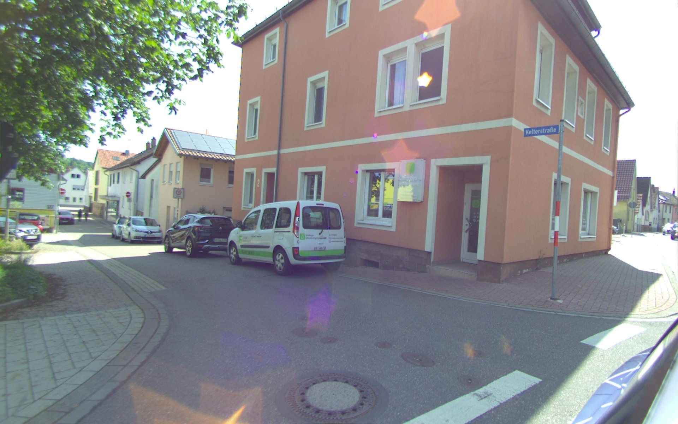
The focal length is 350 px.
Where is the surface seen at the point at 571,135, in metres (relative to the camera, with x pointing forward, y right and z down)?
(9.56, 6.47, -1.89)

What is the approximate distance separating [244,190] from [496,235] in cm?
1026

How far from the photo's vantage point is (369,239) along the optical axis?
9016 mm

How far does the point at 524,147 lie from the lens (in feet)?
24.5

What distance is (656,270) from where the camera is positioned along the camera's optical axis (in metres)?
9.42

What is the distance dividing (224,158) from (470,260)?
12296 mm

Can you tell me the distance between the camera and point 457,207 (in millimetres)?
8753

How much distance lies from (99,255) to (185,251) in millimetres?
3539

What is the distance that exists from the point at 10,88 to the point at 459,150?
26.0 feet

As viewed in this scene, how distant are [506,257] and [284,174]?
7541mm

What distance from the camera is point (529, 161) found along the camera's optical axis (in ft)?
25.0

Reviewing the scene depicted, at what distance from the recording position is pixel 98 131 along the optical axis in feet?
29.1

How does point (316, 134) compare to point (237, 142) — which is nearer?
point (316, 134)

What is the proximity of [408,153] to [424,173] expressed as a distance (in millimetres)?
609

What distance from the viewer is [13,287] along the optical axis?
680 centimetres

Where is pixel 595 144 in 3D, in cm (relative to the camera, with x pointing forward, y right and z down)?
(1120, 834, -196)

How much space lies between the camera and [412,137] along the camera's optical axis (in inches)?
319

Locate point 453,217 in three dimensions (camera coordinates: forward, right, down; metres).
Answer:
(8.82, 2.98, 0.23)

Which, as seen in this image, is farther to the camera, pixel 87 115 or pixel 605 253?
pixel 605 253

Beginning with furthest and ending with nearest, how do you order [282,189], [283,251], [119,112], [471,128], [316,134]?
[282,189]
[316,134]
[119,112]
[283,251]
[471,128]

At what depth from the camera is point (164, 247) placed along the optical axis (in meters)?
12.5

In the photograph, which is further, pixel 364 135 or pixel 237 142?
pixel 237 142

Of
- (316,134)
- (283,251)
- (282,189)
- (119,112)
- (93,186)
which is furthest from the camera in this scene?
(93,186)
